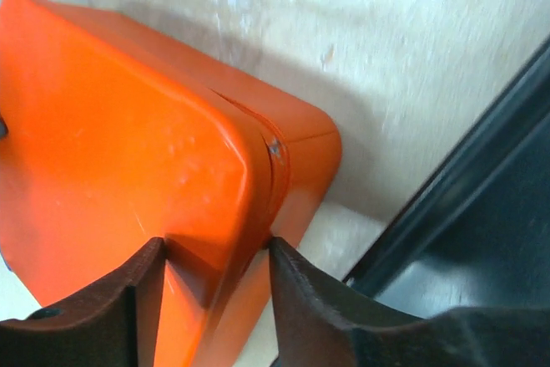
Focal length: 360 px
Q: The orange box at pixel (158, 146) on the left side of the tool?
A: Yes.
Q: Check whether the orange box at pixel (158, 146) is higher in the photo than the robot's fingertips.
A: Yes.
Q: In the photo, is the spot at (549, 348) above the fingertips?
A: No.
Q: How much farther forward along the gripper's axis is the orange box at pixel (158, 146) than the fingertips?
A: 0.7 inches more.
